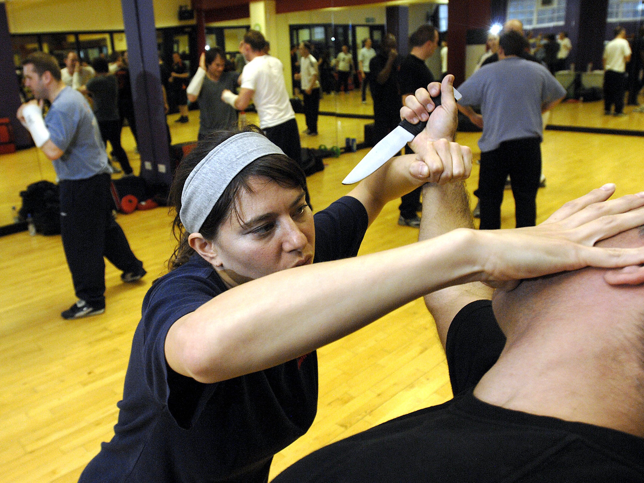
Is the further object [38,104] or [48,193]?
[48,193]

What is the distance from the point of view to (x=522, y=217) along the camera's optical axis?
3920mm

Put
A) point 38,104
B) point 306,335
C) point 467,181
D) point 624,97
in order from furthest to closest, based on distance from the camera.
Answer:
point 624,97
point 467,181
point 38,104
point 306,335

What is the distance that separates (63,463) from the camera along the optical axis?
2262 millimetres

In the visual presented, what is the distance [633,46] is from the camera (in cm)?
854

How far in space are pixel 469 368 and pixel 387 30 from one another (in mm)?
7550

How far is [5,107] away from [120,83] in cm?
129

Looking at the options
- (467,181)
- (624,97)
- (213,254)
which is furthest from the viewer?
(624,97)

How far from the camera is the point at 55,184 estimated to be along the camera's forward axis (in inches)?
224

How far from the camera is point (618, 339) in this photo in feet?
2.40

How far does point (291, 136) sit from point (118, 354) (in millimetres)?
3018

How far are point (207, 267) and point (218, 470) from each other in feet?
1.43

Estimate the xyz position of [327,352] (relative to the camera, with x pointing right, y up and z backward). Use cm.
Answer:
(3, -64, -304)

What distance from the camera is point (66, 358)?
3072 millimetres

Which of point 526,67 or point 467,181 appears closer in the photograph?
point 526,67

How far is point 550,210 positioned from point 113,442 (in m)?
4.88

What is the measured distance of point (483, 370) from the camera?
1.01 m

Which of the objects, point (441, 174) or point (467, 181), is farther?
point (467, 181)

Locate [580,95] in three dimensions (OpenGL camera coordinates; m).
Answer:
(4.66, 2.64, -9.50)

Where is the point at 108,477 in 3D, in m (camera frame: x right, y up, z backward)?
(-0.47, -0.51, -1.15)

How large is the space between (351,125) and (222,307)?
839 cm

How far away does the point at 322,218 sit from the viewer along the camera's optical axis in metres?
1.46

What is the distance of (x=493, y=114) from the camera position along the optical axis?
3826mm
